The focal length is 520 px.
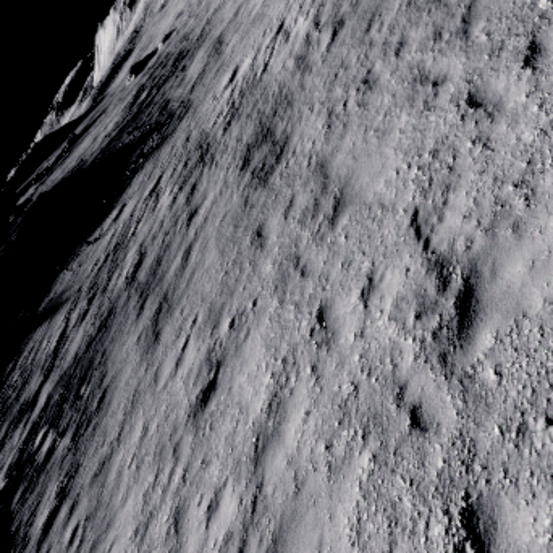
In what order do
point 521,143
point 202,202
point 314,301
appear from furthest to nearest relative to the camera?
point 202,202
point 314,301
point 521,143

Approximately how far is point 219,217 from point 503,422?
1069cm

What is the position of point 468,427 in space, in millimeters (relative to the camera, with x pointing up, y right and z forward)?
(-1539, 1981, 5201)

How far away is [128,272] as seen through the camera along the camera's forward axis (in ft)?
60.7

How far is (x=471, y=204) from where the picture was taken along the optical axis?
6.54 m

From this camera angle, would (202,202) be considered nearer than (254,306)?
No

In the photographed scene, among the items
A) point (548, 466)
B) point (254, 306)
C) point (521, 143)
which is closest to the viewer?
point (548, 466)

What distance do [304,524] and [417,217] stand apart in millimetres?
4315

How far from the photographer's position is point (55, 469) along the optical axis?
14.8 m

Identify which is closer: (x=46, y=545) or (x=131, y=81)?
(x=46, y=545)

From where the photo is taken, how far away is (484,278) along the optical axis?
19.1 feet

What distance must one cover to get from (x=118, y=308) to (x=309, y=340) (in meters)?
10.6

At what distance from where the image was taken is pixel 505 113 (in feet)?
22.0

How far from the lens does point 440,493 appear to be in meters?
5.16

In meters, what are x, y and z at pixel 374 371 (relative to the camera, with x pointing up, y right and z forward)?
(-1.22, 1.31, 6.74)

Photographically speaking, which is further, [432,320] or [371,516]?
[432,320]

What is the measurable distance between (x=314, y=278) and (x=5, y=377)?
19.1 m

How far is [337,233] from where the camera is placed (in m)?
9.07

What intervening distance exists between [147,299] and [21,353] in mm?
10918

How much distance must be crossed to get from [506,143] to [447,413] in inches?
142

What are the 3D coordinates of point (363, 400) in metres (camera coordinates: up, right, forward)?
(-1.57, 1.15, 6.68)

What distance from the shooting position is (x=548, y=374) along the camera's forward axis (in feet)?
15.4

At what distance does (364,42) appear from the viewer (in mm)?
11952
